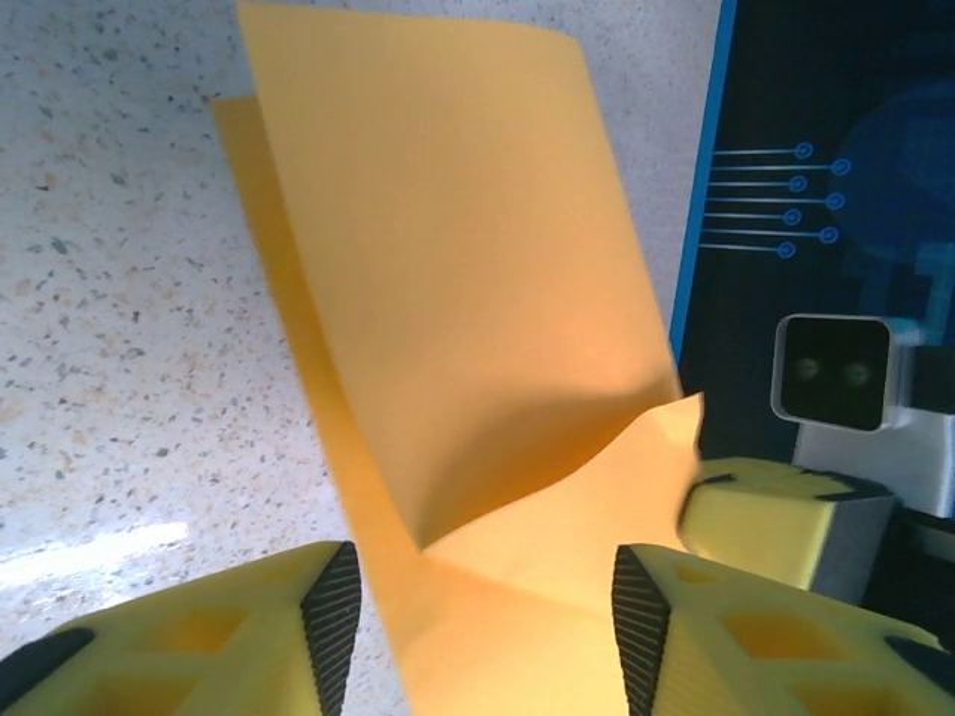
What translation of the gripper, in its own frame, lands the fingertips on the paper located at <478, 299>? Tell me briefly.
Roughly 0.2 centimetres left, 2.5 centimetres up and 5.6 centimetres forward.
